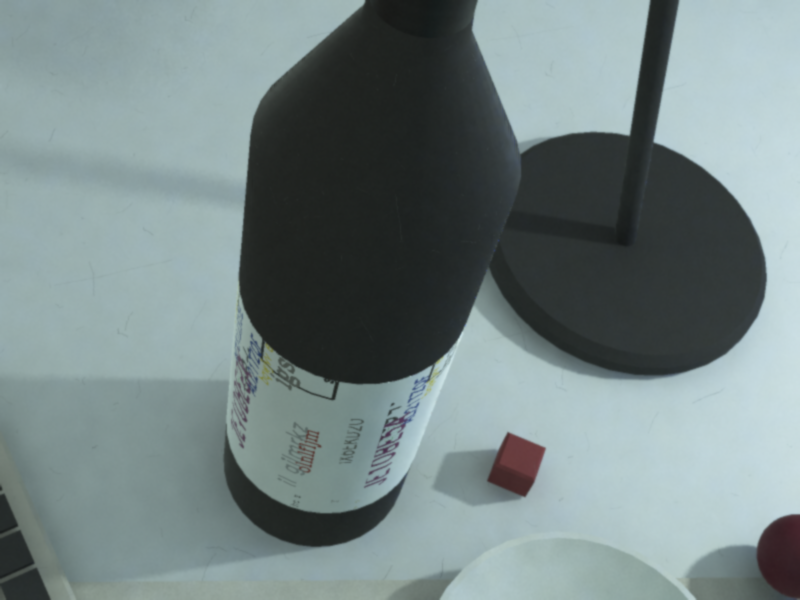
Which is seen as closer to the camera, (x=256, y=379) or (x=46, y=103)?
(x=256, y=379)

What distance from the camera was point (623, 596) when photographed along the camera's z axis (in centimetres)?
53.8

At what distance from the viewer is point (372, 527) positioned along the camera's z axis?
0.55 m

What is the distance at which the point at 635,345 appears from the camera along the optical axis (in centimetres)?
61.3

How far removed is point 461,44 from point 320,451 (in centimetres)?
19.4

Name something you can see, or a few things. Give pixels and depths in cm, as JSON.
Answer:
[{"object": "cube", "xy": [516, 464], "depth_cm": 56.0}]

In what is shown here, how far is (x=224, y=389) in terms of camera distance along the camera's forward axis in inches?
22.83

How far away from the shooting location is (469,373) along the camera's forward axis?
1.995ft

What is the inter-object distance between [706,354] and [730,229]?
0.288 ft

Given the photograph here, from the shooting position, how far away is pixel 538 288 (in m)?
0.62

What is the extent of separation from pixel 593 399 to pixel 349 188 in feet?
1.00

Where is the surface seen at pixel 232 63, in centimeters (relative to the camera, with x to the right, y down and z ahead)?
(-10.0, -14.2, 70.1)

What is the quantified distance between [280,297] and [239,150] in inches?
11.54

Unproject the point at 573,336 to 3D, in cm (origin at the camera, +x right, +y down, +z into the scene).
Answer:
(9.1, 1.9, 61.2)

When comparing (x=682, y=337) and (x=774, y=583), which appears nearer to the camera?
(x=774, y=583)

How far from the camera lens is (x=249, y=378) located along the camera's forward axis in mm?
450

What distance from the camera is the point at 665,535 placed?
57.5cm

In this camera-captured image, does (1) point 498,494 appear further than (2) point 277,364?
Yes
